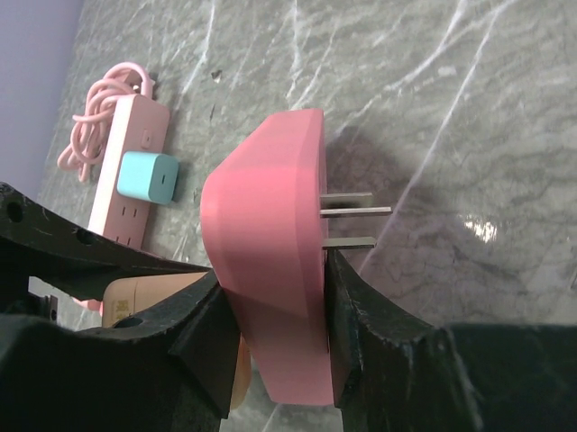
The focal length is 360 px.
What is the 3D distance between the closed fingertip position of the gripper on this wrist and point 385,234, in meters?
0.06

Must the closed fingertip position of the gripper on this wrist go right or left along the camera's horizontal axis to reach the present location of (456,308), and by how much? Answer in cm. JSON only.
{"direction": "right", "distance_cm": 7.6}

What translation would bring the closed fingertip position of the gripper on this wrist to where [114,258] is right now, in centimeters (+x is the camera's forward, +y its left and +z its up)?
(1.5, 7.9, -0.2)

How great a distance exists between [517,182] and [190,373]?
5.72 inches

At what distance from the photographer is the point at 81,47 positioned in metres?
0.62

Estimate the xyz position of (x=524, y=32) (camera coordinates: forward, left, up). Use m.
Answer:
(0.156, -0.102, 0.081)

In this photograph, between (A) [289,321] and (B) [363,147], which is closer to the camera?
(A) [289,321]

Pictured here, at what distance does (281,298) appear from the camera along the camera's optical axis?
10.4 cm

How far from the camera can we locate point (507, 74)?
0.518ft

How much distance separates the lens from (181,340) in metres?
0.07

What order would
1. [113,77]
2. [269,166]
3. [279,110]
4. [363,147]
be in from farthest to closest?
1. [113,77]
2. [279,110]
3. [363,147]
4. [269,166]

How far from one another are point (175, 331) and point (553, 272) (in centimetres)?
13.9

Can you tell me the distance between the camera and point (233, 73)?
0.977 ft

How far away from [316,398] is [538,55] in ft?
0.57

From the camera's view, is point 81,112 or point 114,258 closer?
point 114,258

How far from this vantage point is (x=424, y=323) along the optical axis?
7.5 cm

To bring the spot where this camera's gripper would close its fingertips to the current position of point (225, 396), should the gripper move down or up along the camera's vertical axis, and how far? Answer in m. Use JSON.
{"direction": "down", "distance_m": 0.038}

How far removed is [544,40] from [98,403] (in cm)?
19.6

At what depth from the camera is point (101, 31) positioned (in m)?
0.56

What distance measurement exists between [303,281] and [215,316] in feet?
0.08

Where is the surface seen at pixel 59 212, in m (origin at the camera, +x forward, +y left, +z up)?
(0.538, 0.360, 0.002)

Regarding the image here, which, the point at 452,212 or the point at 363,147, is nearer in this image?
the point at 452,212

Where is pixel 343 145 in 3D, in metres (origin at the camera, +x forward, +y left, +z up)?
(0.211, -0.028, 0.041)

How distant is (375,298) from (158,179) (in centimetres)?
25.7

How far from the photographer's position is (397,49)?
0.20 m

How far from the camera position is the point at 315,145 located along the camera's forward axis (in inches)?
4.52

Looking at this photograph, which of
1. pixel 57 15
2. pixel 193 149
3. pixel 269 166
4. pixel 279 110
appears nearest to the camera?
pixel 269 166
